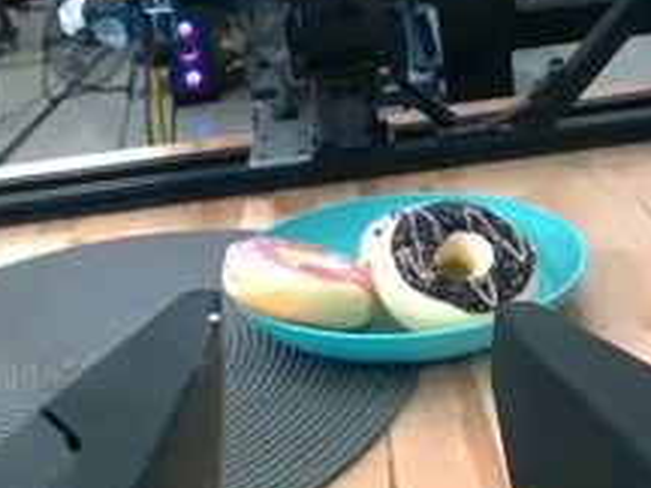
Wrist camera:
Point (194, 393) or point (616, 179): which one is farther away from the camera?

point (616, 179)

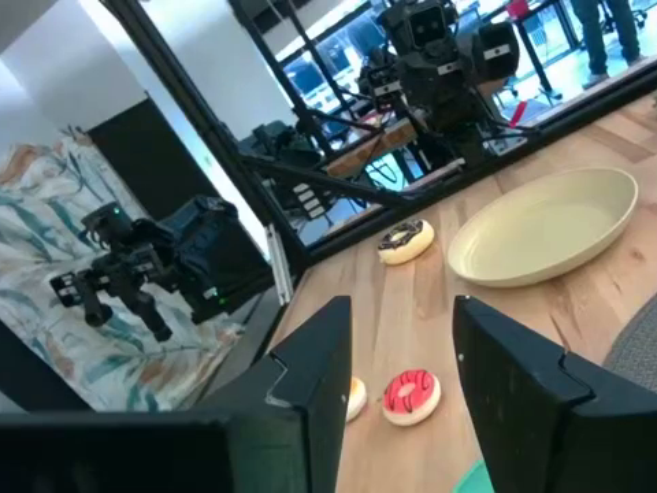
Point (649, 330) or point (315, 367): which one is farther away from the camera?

point (649, 330)

